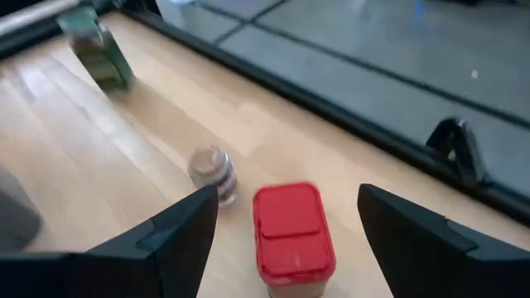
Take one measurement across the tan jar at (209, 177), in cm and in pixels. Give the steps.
True span ≈ 3.8 cm
Edges: (194, 184), (234, 168)
Apparent span = √((234 − 194)² + (184 − 168)²) = 43 px
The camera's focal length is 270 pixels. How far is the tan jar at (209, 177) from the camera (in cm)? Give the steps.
Distance = focal length × true span / apparent span = 270 × 3.8 / 43 = 23.9 cm
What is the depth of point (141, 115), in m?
0.369
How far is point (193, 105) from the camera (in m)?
0.374
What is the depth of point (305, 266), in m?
0.153
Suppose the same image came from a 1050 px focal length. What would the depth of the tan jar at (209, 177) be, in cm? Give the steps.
Distance = focal length × true span / apparent span = 1050 × 3.8 / 43 = 92.8 cm
